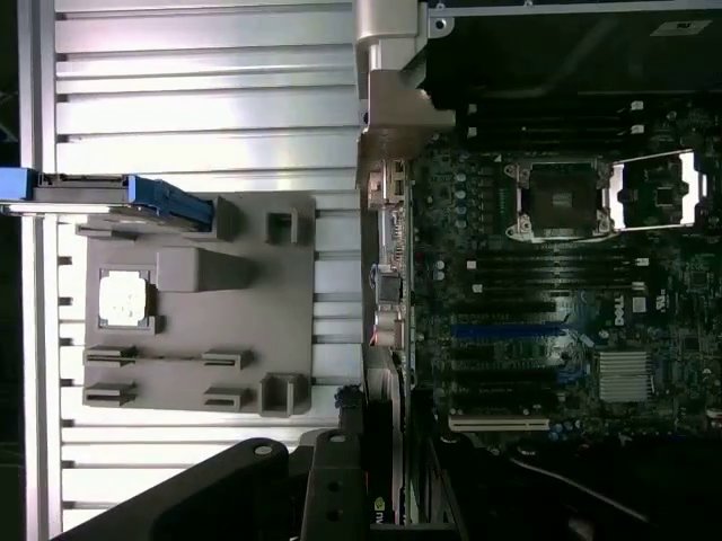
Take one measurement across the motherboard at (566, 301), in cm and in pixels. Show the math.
Real span ≈ 25.6 cm
Edge pixels: (566, 156), (566, 440)
Apparent span = 440 - 156 = 284 px
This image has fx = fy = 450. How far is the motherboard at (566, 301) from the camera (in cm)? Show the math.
Distance from the camera = focal length * real span / apparent span = 450 * 25.6 / 284 = 40.6 cm
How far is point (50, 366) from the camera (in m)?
0.44
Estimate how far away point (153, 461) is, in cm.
43.0
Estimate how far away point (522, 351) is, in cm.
39.9
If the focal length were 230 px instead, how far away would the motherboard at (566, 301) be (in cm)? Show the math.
Distance from the camera = focal length * real span / apparent span = 230 * 25.6 / 284 = 20.7 cm
